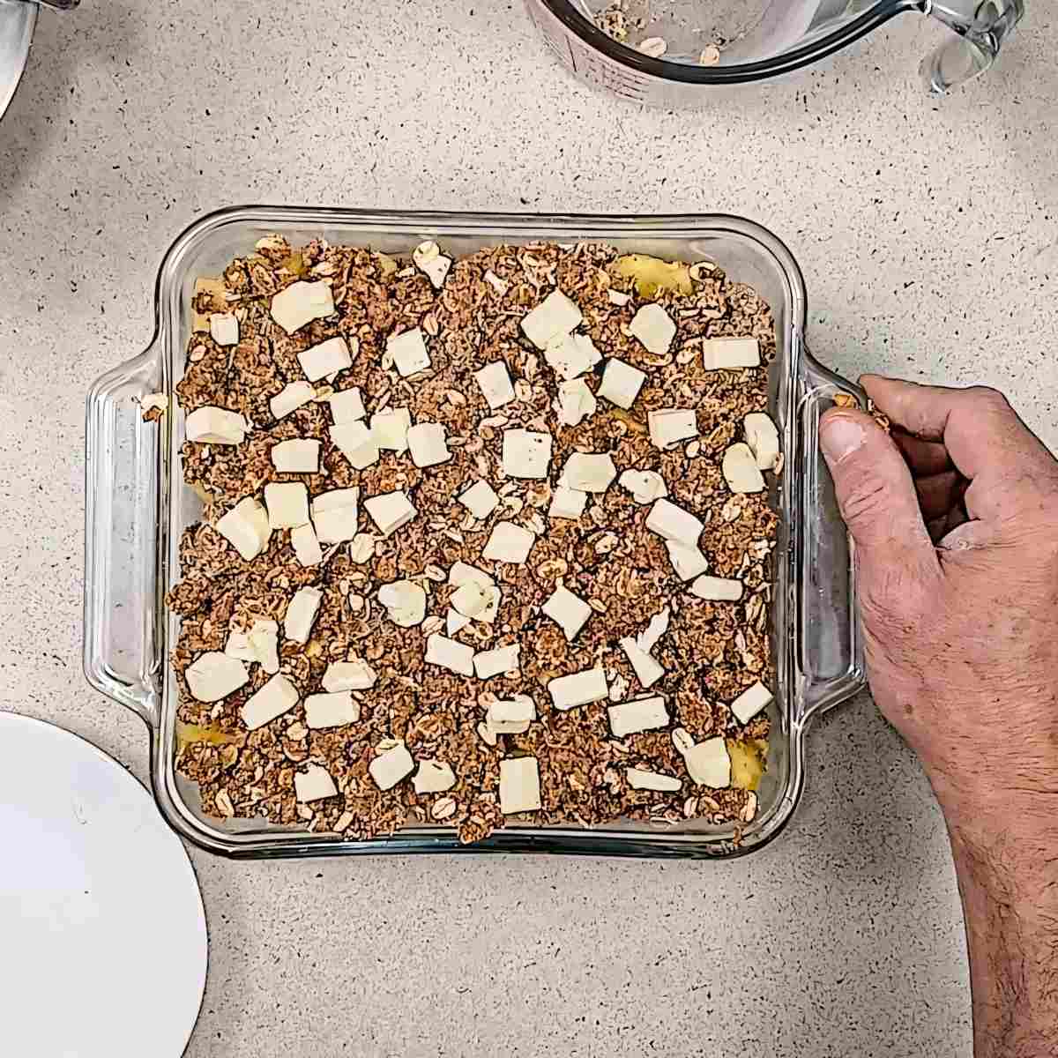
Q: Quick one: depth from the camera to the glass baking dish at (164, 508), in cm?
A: 62.7 centimetres
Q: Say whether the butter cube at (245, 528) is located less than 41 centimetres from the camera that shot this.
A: nope
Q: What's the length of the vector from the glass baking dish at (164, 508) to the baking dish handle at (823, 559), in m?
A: 0.221 metres
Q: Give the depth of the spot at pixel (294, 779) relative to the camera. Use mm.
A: 620 millimetres
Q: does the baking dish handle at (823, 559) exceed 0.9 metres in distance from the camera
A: nope
